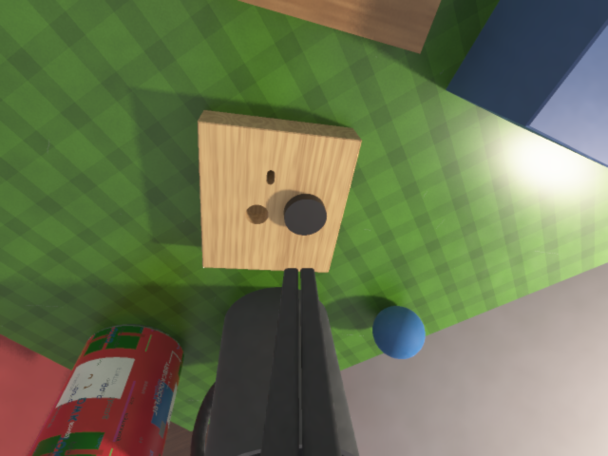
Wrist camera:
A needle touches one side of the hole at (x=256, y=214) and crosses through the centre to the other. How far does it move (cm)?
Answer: 1.3
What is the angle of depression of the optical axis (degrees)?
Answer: 55
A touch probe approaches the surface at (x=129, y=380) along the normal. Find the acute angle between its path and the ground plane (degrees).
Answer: 0
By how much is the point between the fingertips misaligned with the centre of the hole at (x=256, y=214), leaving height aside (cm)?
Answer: 2.3
